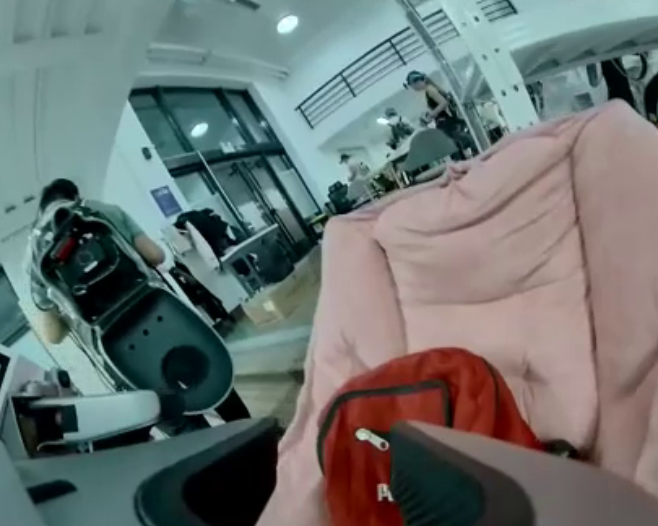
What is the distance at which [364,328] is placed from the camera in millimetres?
462

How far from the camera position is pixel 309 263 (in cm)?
257.7

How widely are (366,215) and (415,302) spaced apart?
8.61 inches

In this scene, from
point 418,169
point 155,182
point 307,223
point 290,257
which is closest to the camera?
point 418,169

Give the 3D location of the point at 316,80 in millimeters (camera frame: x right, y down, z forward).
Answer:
(-304, -4284, 5195)

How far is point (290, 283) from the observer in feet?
7.350

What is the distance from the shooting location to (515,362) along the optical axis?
1.044 ft

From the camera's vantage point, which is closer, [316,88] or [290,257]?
[290,257]

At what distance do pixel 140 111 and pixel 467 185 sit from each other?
521.1cm

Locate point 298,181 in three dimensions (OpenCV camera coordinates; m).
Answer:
(-0.699, -1.886, 5.569)

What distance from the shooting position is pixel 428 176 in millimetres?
2178

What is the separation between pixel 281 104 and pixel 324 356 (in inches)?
255.39

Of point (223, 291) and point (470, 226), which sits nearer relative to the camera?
point (470, 226)

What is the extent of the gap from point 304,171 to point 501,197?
5.732 meters

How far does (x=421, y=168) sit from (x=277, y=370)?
6.837 ft

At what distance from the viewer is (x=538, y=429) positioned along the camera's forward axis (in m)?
0.247

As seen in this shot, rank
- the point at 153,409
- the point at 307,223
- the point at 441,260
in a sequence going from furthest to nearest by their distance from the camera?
the point at 307,223
the point at 441,260
the point at 153,409

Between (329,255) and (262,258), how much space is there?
194.9cm

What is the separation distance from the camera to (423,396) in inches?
11.41

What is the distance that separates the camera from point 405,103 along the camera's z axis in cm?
471.3

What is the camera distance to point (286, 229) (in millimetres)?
4847

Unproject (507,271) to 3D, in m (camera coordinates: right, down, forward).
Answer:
(0.274, 0.006, 0.329)

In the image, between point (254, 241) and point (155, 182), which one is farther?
point (155, 182)
